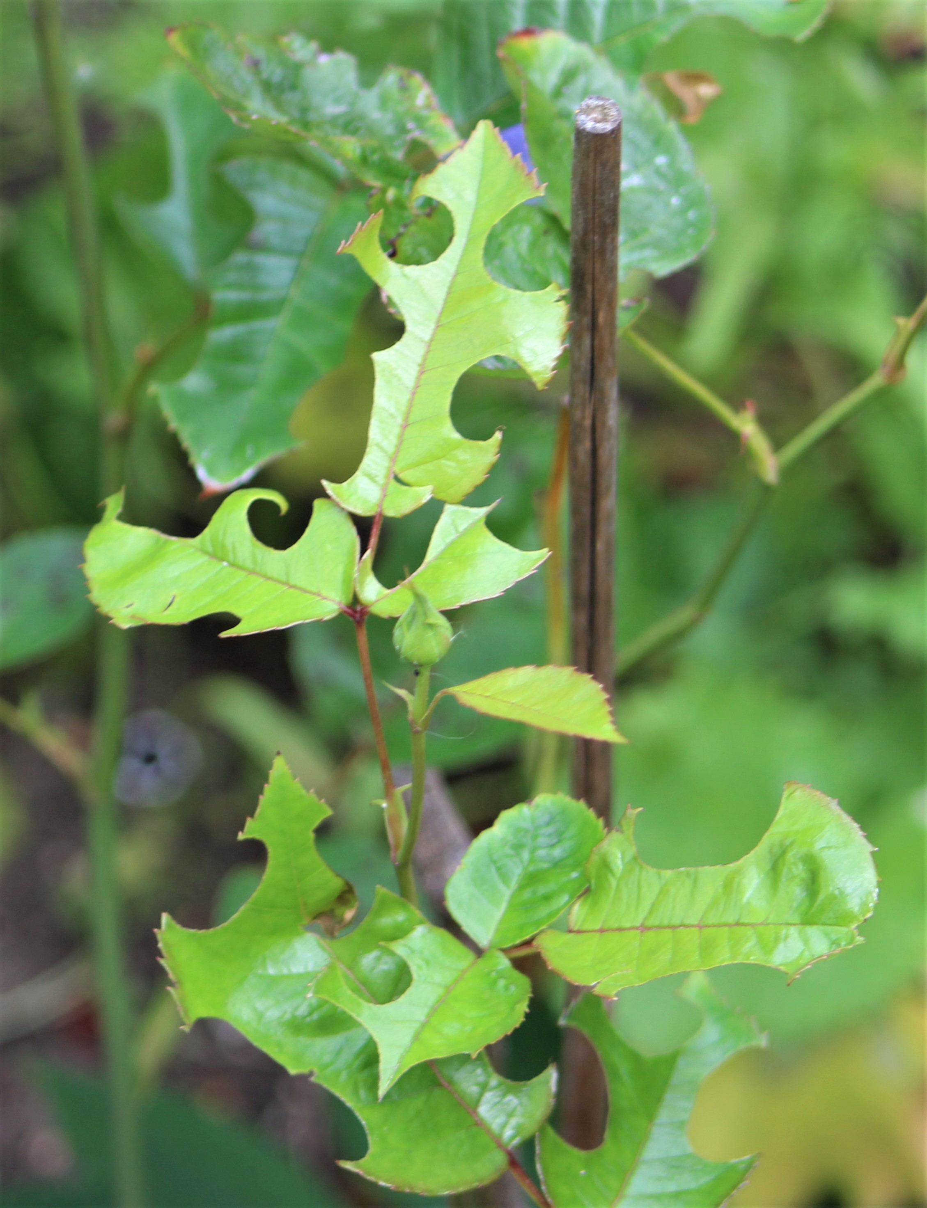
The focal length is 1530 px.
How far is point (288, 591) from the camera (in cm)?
21.9
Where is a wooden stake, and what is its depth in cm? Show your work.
Pixel: (589, 517)
Endpoints: (581, 1148), (596, 97)
Apparent size = sqrt((596 - 581)^2 + (1148 - 97)^2) = 1051 px
Real size: about 17.6 cm
Distance from the camera = focal length * real size / apparent size = 1530 * 17.6 / 1051 = 25.6 cm
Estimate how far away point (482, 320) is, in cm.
22.5
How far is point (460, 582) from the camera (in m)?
0.216
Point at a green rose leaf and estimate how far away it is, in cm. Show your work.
Pixel: (447, 336)
Endpoints: (400, 513), (494, 129)
Apparent size = sqrt((494 - 400)^2 + (513 - 129)^2) = 395 px
Real size: about 5.8 cm
Distance from the camera = focal length * real size / apparent size = 1530 * 5.8 / 395 = 22.5 cm
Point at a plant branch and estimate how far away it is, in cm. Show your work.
Pixel: (379, 744)
Endpoints: (358, 612), (397, 863)
Apparent size = sqrt((397 - 358)^2 + (863 - 612)^2) = 254 px
Real size: about 3.8 cm
Distance from the camera = focal length * real size / apparent size = 1530 * 3.8 / 254 = 22.9 cm
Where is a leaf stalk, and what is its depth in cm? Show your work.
Pixel: (418, 783)
Endpoints: (406, 899), (423, 667)
Apparent size = sqrt((423 - 406)^2 + (899 - 667)^2) = 233 px
Real size: about 3.3 cm
Distance from the camera = focal length * real size / apparent size = 1530 * 3.3 / 233 = 21.7 cm
